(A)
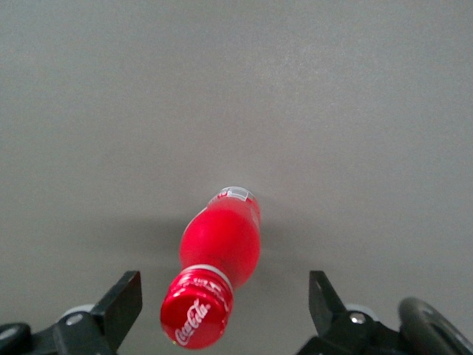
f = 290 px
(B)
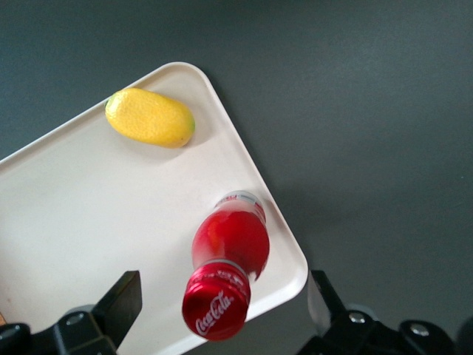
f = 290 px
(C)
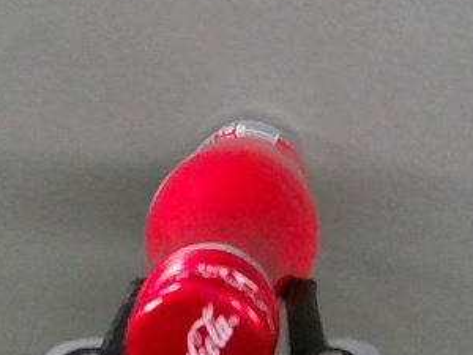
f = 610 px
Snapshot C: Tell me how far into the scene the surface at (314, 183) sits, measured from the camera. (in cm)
30 centimeters
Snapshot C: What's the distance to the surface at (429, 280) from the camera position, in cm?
30 centimeters
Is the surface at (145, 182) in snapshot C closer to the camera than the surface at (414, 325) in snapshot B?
no
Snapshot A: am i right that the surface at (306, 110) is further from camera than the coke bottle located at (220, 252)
yes
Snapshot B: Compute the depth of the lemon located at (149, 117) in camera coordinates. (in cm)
25 centimeters
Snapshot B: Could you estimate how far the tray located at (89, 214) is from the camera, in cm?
30 centimeters
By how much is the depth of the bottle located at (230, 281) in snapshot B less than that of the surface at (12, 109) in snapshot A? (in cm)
16 centimeters
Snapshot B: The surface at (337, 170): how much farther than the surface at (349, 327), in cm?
20 centimeters
